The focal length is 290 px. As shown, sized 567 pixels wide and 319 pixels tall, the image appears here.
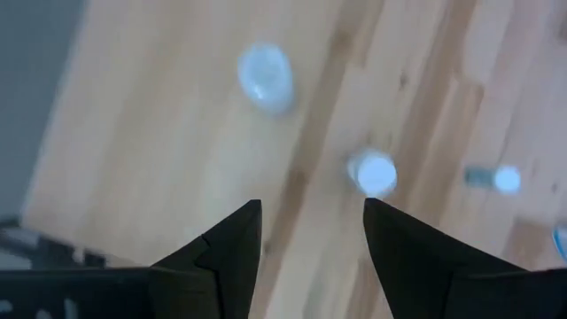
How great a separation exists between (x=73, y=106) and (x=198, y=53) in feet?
0.36

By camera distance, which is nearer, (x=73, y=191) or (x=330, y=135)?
(x=73, y=191)

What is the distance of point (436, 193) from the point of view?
364mm

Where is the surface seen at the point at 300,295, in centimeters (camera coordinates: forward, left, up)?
(37.1, -1.9, -17.3)

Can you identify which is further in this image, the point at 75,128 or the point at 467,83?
the point at 467,83

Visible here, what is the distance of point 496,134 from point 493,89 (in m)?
0.06

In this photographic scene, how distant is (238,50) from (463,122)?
0.982 feet

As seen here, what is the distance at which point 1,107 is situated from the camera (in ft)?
1.54

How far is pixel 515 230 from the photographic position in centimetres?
36.1

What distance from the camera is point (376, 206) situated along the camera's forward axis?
0.10 meters

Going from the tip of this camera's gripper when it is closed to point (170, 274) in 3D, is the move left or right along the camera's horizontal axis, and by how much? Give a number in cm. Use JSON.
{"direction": "left", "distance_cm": 2.6}

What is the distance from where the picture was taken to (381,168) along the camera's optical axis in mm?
284

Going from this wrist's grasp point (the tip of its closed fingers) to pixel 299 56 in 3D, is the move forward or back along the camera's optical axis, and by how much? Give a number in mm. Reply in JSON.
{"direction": "forward", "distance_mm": 112}

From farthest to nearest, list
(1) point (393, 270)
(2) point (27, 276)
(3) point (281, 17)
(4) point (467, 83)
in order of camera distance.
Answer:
(4) point (467, 83), (3) point (281, 17), (1) point (393, 270), (2) point (27, 276)

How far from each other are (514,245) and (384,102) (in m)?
0.25

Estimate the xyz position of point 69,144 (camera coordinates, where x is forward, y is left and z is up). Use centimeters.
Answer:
(22.8, 17.4, 1.4)

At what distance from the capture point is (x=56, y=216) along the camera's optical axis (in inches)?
8.99

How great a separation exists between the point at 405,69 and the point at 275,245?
0.28 m

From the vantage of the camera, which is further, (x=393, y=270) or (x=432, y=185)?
(x=432, y=185)

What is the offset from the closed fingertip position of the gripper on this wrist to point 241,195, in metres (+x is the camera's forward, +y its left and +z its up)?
(0.116, 0.045, -0.007)

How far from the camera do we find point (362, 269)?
36.8 centimetres

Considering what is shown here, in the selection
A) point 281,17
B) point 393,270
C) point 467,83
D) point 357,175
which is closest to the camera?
point 393,270

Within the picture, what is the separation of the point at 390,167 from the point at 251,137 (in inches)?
5.71

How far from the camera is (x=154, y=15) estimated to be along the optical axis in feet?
0.74

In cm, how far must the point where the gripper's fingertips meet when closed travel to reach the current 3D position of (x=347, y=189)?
26.8

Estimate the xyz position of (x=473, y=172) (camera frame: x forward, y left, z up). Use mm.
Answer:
(350, -230, -12)

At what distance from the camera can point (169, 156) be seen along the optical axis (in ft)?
0.74
